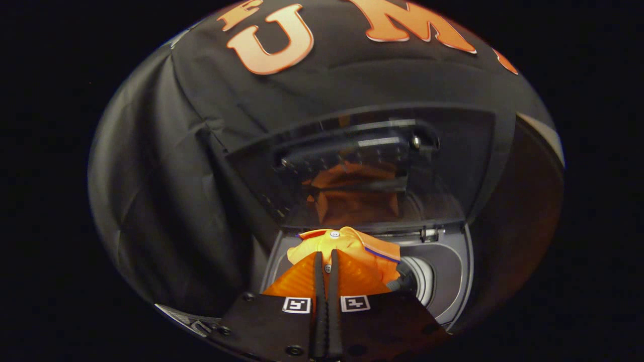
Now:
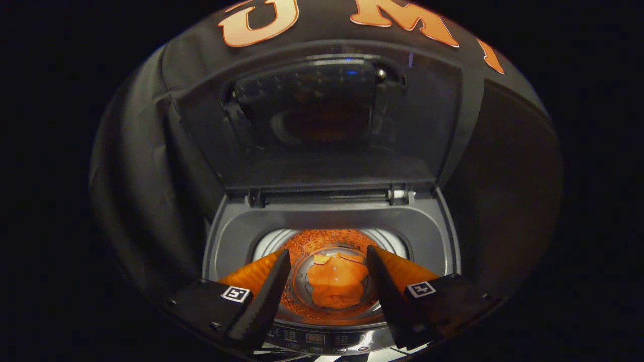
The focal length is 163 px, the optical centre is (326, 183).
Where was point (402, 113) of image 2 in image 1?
[435, 168]
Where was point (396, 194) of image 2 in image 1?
[428, 232]
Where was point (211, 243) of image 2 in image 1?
[267, 270]
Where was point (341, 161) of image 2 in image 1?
[382, 210]
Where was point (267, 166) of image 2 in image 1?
[319, 213]
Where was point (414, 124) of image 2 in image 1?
[446, 175]
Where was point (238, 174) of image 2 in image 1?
[292, 216]
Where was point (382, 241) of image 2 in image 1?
[413, 269]
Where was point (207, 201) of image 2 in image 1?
[254, 222]
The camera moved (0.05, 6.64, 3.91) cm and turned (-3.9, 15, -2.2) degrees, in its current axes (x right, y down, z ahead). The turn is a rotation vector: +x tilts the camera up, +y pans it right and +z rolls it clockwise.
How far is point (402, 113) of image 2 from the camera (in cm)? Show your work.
Match in image 1: (435, 168)
Lens distortion: too large to triangulate
Depth by eye ≈ 16.4 cm
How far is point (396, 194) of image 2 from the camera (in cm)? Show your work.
Match in image 1: (428, 232)
Lens distortion: too large to triangulate
Depth by eye ≈ 23.0 cm
